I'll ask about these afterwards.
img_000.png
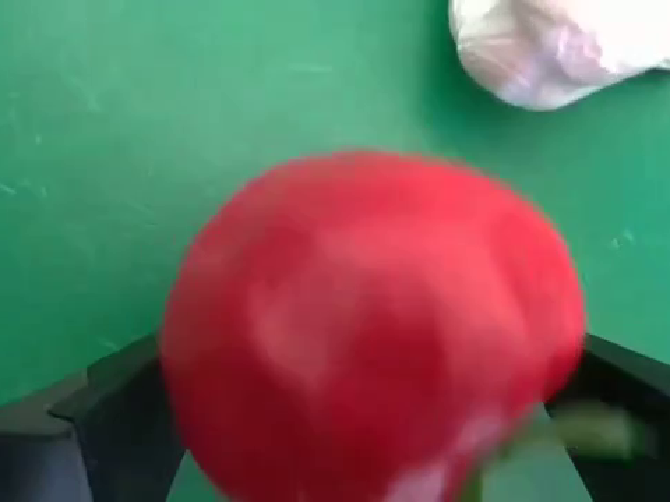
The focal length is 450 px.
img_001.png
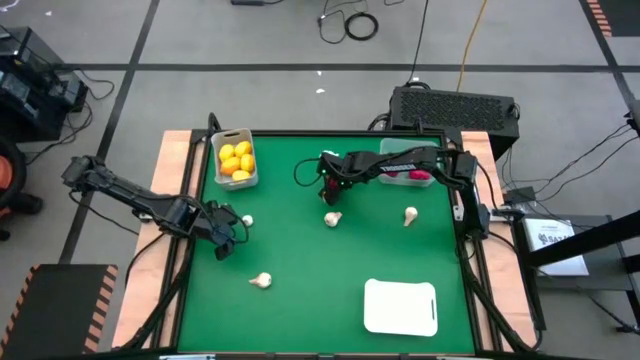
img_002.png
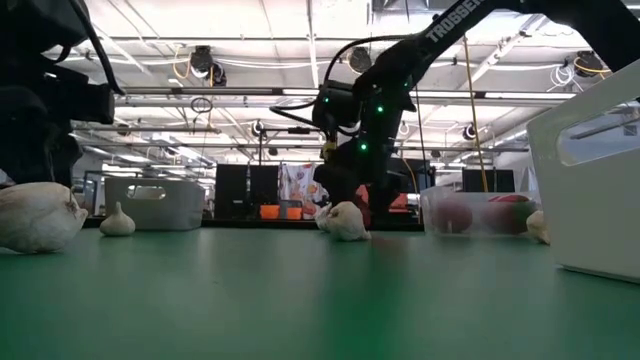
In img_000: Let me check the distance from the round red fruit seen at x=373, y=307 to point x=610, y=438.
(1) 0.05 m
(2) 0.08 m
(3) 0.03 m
(1) 0.05 m

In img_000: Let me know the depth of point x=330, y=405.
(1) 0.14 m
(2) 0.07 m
(2) 0.07 m

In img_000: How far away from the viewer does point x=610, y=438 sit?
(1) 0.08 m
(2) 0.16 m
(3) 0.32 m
(1) 0.08 m

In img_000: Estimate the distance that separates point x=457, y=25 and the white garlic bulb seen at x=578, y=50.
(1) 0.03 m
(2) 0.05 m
(1) 0.03 m

